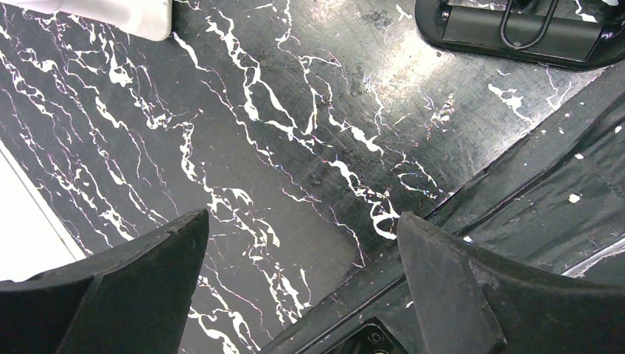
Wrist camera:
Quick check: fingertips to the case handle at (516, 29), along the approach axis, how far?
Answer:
125 millimeters
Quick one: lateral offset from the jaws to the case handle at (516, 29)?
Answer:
Right: 139 millimeters
